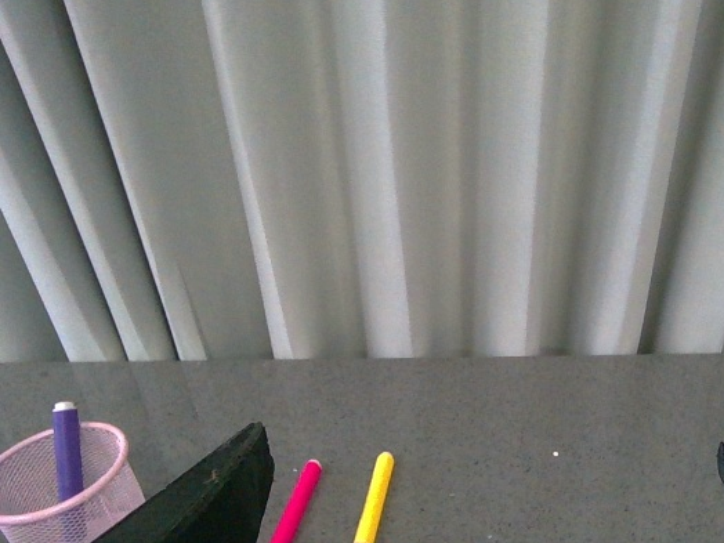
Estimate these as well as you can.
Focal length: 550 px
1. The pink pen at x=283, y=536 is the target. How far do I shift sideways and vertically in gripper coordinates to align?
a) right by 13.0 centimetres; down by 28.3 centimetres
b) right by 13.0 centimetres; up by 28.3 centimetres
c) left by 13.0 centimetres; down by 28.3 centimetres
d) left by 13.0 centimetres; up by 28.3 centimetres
c
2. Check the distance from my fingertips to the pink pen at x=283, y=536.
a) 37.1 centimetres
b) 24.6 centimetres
a
